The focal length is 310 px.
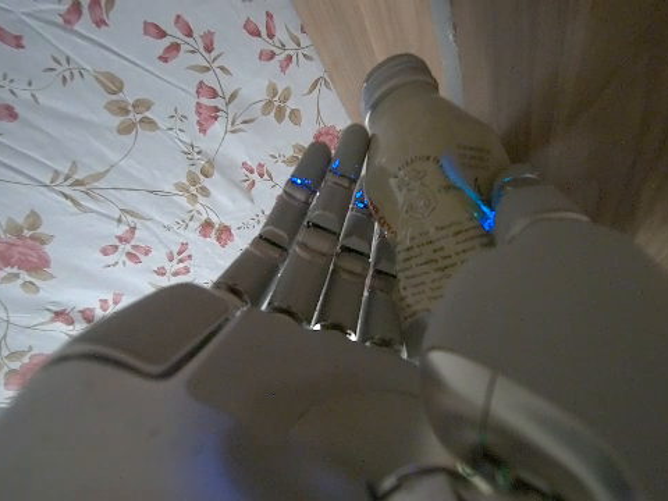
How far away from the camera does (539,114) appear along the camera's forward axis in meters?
0.164

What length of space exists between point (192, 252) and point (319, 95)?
0.302m

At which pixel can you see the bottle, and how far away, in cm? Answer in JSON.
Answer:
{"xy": [433, 167], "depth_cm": 10.2}

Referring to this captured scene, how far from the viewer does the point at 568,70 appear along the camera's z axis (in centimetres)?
13.4

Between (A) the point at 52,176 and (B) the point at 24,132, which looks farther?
(A) the point at 52,176

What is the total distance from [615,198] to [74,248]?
0.558m

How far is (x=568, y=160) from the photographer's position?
0.549ft

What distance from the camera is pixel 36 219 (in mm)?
388

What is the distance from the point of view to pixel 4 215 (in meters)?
0.371

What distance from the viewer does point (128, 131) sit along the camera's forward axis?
380 millimetres

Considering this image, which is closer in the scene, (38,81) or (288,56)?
(38,81)

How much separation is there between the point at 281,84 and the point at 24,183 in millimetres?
314

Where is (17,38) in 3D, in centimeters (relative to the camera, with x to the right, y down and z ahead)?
(-28.7, -17.8, 30.2)

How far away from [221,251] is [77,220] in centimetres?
19.0

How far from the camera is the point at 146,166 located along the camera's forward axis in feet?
1.349

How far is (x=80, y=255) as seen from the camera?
0.433 meters

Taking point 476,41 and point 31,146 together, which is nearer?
point 476,41

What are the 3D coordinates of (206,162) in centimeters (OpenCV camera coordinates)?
(-17.5, -11.3, 44.3)
